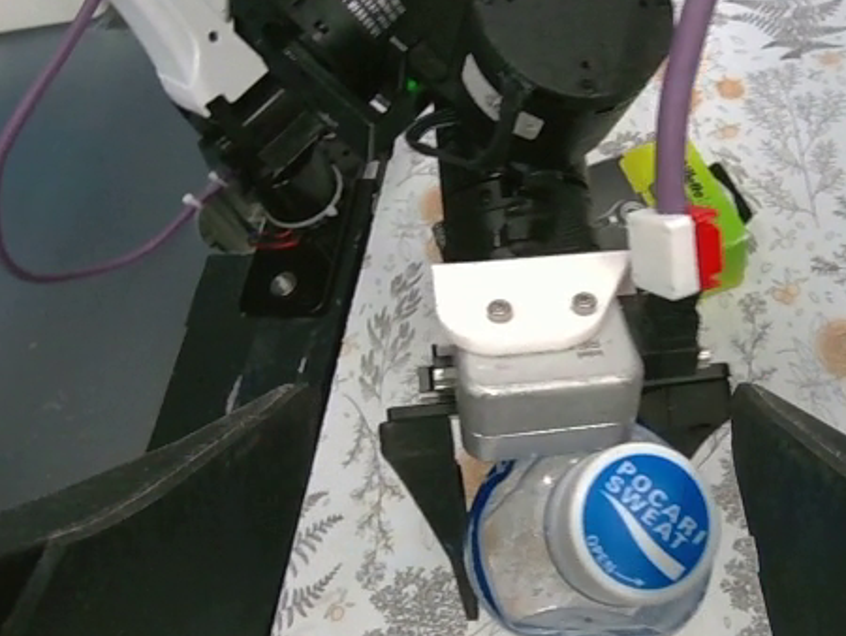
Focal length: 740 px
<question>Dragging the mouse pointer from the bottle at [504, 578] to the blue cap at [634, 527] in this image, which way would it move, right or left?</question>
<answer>Right</answer>
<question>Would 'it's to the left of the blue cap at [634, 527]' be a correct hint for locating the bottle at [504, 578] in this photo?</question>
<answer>Yes</answer>
